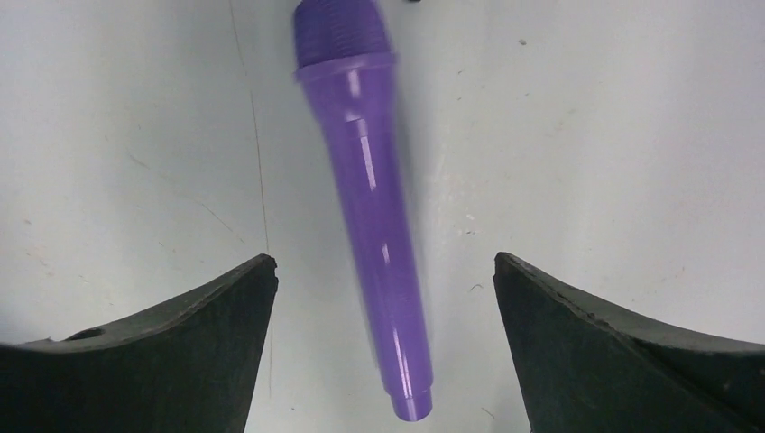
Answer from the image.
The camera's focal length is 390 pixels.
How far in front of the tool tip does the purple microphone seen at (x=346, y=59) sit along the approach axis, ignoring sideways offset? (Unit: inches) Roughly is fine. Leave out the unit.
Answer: 3
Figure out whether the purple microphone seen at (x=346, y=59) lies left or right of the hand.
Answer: left
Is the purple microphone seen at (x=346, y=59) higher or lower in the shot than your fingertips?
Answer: higher
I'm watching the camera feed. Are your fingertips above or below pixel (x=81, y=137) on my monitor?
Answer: below
